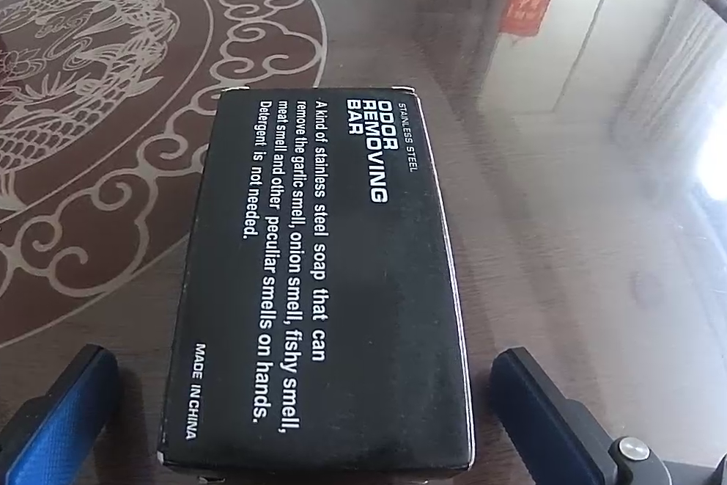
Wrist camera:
The real-world width of the black box near 319,345 is close to 6 centimetres.
